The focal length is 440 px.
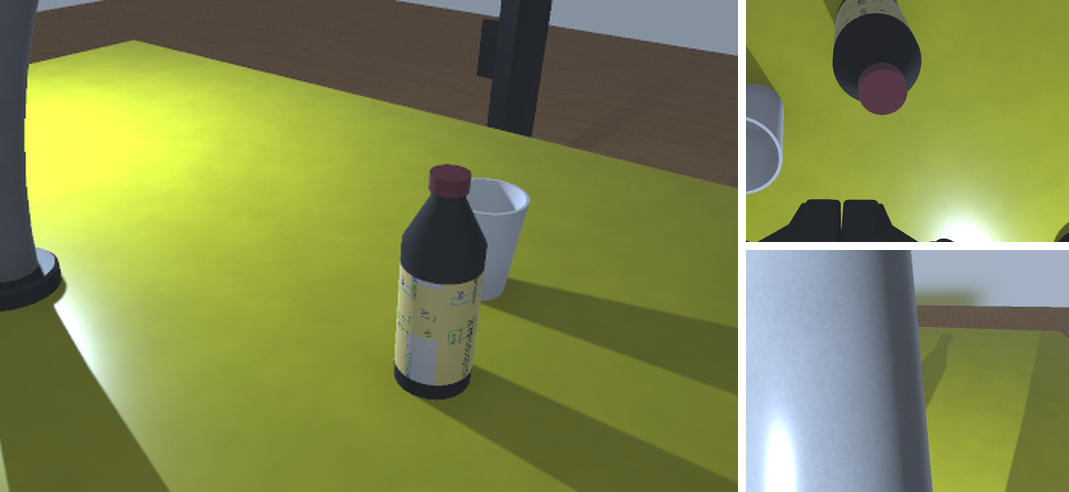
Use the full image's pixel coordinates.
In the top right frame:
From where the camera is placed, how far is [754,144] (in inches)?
17.46

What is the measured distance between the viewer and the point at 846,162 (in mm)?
501

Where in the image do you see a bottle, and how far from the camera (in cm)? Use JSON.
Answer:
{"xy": [875, 51], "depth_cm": 28.6}

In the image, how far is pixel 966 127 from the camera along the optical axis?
1.639 ft

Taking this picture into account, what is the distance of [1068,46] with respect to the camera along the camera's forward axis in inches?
18.60

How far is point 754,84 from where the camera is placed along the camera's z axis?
44.2 centimetres

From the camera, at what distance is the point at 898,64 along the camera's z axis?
0.943ft

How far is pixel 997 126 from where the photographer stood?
0.504 metres
